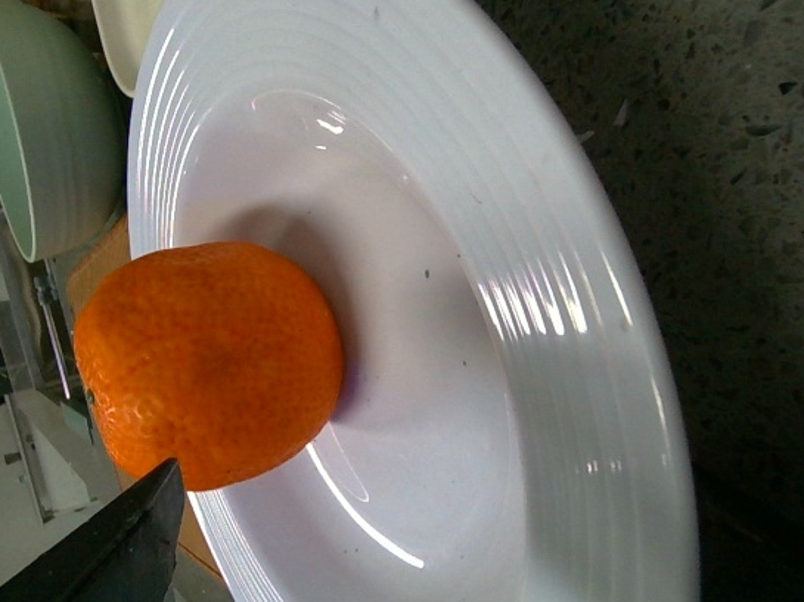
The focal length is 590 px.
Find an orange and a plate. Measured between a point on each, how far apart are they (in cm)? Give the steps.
Orange: pixel (208, 343), depth ≈ 13.8 cm
Plate: pixel (484, 526), depth ≈ 13.7 cm
Difference across the image ≈ 7.7 cm
Depth difference = 13.8 - 13.7 = 0.1 cm
Distance = sqrt(difference across the image^2 + depth difference^2) = sqrt(7.7^2 + 0.1^2) = 7.7 cm
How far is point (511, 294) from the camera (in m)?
0.077
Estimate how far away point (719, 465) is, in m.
0.098
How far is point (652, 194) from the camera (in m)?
0.095
